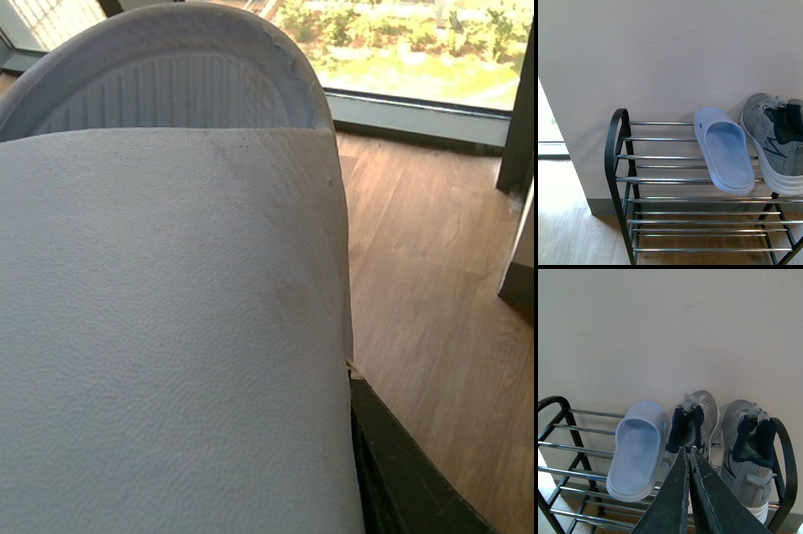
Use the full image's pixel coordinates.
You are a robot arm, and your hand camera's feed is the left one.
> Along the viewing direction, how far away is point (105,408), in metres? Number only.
0.061
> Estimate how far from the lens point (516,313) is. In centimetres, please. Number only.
79.0
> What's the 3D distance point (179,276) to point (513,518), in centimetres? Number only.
74.6
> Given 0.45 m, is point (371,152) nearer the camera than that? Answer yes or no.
No
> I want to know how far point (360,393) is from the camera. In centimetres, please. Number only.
8.1
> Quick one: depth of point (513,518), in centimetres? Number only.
64.5
